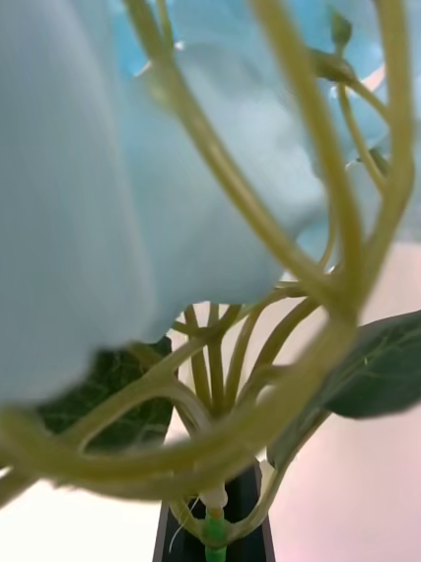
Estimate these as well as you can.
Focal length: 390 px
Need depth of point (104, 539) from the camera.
0.208 m

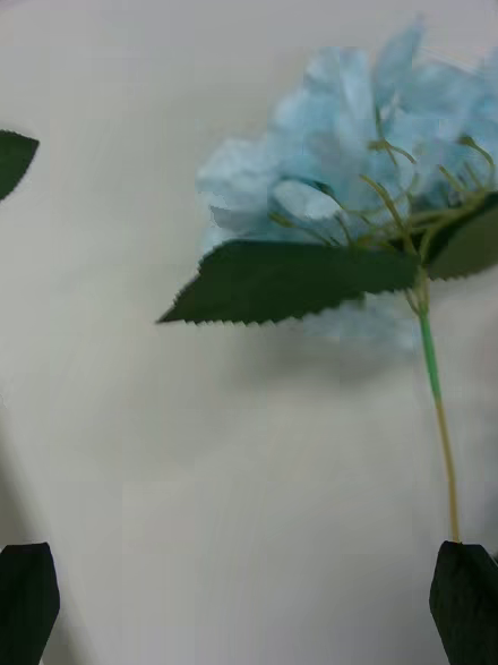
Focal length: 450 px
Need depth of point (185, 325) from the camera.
0.254 m

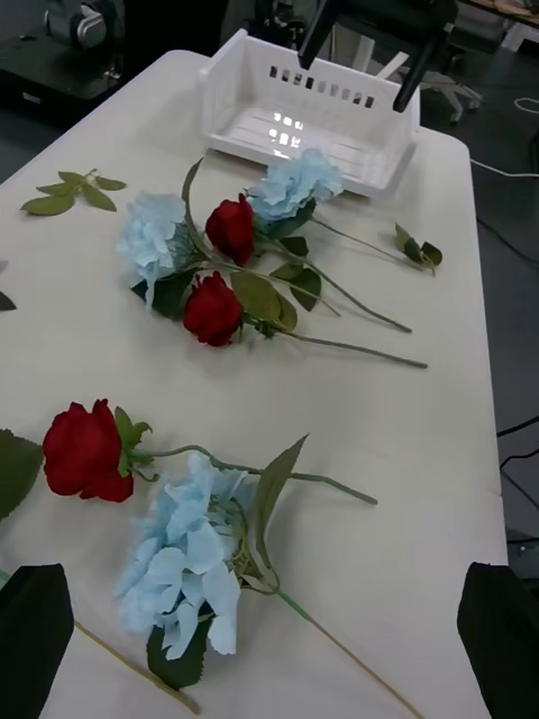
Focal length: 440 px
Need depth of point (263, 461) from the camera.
0.448 m

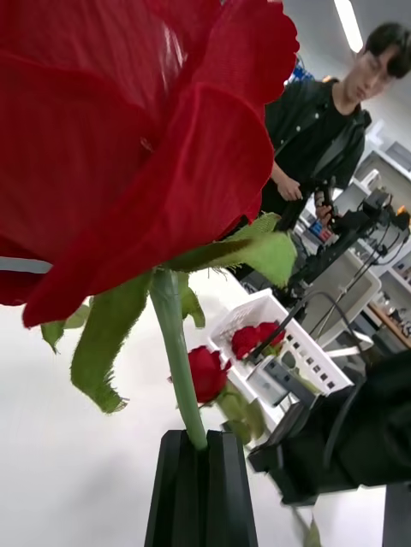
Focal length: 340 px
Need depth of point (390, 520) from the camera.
2.047 m

